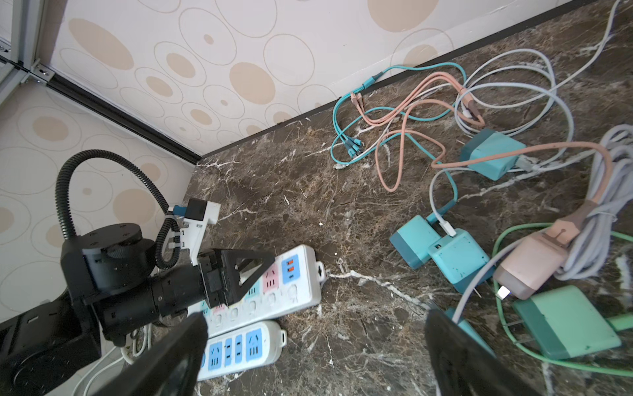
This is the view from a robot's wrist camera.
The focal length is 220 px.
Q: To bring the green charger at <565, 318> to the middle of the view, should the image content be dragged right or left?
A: left
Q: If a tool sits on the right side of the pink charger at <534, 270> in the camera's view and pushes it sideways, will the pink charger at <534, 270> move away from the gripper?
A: no
